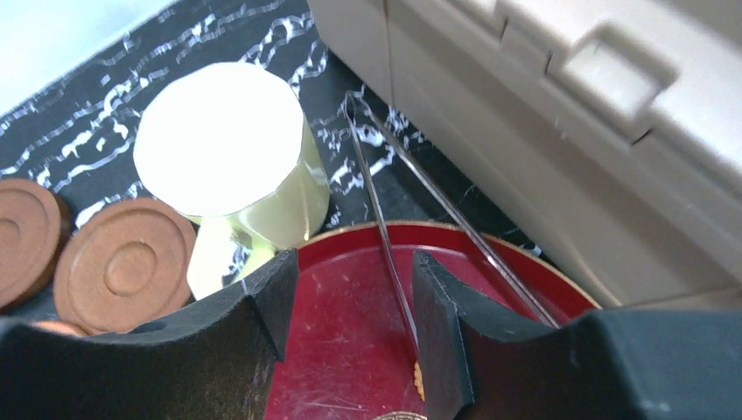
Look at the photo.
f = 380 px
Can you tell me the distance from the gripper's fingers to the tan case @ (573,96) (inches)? 3.7 inches.
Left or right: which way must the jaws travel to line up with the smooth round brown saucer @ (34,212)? It's left for the smooth round brown saucer @ (34,212).
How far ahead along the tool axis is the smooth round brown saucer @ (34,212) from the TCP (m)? Roughly 0.112 meters ahead of the tips.
